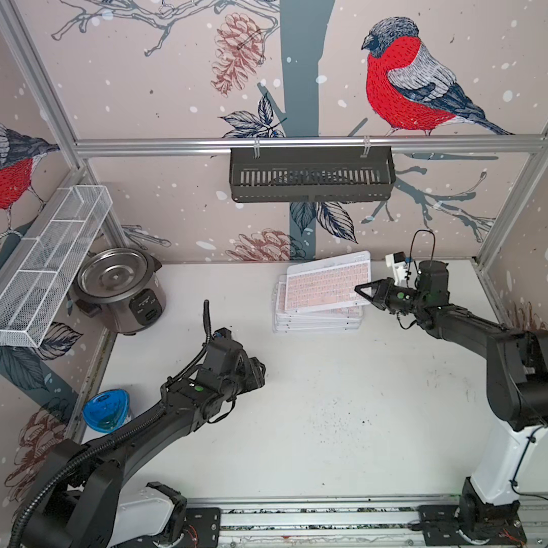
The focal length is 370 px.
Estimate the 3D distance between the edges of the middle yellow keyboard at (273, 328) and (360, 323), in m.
0.248
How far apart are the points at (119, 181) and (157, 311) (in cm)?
38.7
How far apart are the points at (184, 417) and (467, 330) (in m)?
0.502
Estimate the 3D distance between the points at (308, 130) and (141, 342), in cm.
73.1
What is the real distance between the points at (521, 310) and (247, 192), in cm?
84.2
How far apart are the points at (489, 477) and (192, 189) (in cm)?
98.5
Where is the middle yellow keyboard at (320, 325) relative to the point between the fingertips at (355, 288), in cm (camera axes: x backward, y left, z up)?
-11.3, 8.0, -10.5
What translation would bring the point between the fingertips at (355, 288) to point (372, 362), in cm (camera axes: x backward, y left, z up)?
-5.6, -5.7, -19.9
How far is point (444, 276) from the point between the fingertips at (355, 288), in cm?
23.3
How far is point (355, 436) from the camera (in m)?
0.869
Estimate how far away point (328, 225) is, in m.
1.187
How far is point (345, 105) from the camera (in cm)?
91.2
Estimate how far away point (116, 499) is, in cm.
43.4
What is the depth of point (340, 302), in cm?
96.3
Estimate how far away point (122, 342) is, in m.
1.054
